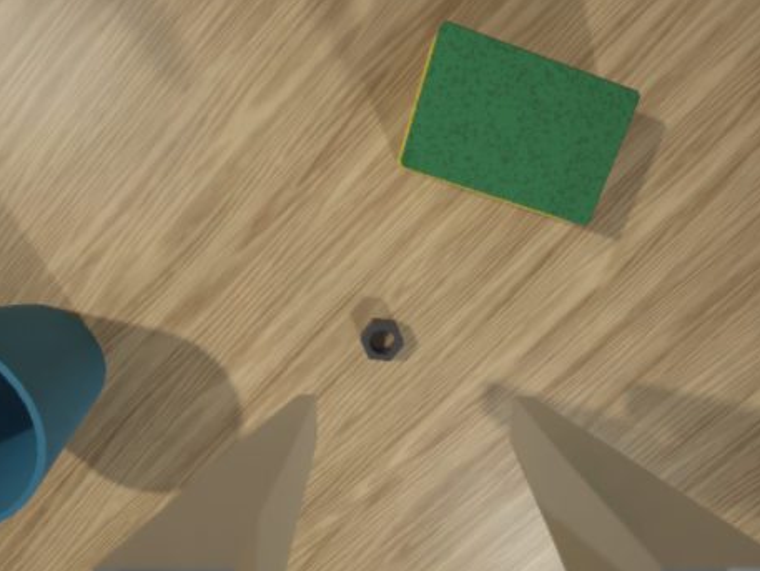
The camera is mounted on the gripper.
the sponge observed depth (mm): 208
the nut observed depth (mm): 264
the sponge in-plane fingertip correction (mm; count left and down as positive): -43, -99
